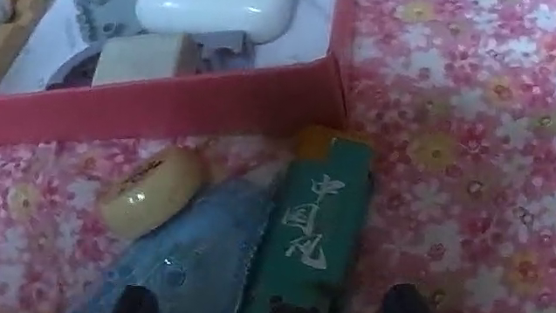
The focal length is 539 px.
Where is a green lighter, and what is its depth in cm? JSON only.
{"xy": [307, 263], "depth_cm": 13.0}
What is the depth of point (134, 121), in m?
0.164
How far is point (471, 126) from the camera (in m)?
0.152
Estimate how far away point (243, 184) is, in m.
0.145
